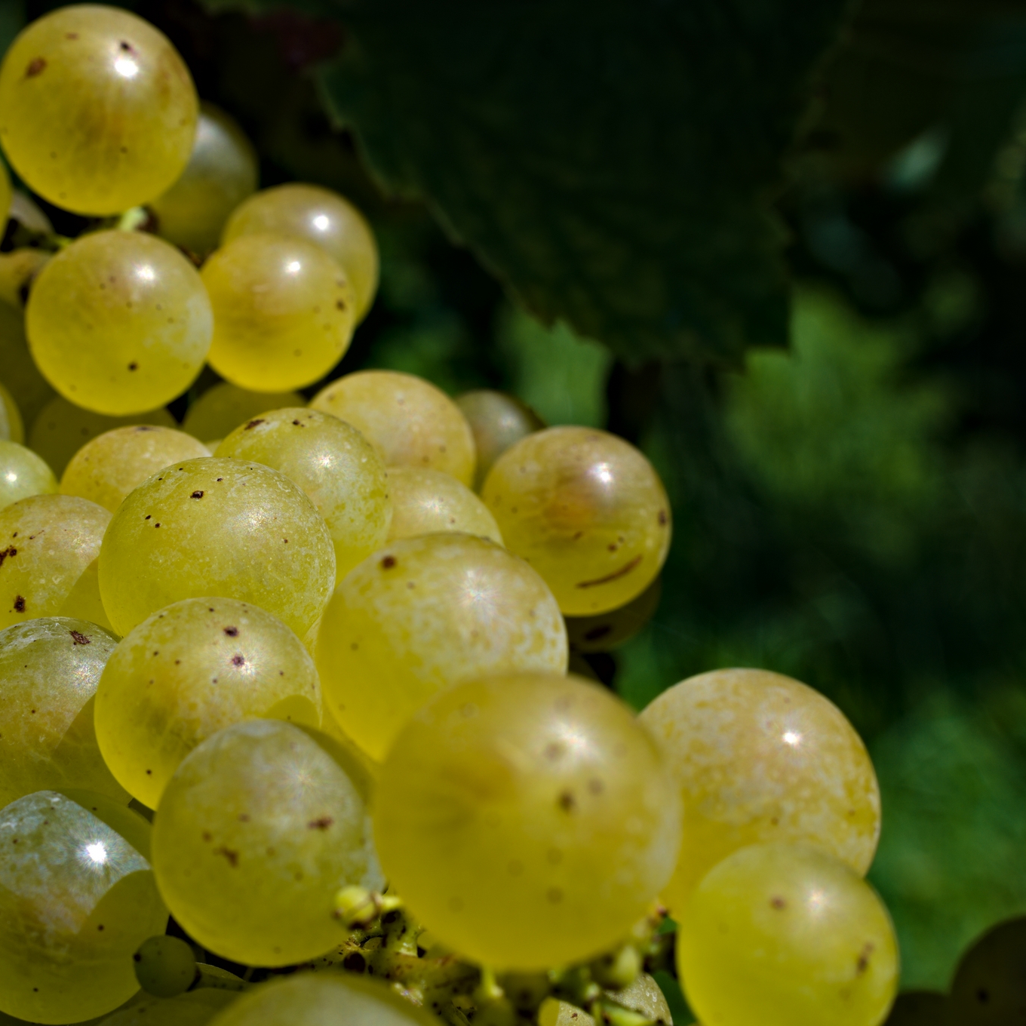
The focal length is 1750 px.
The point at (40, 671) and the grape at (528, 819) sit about 3.9 centimeters from each other.
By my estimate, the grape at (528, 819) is 8.6 centimeters from the camera.
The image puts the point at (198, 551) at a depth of 11.0 centimeters.
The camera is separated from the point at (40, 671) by 11.0 centimeters.
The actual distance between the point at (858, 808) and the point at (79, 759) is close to 4.9 centimeters.
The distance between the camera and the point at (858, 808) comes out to 10.8 centimeters.
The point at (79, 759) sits 11.1 centimeters from the camera.
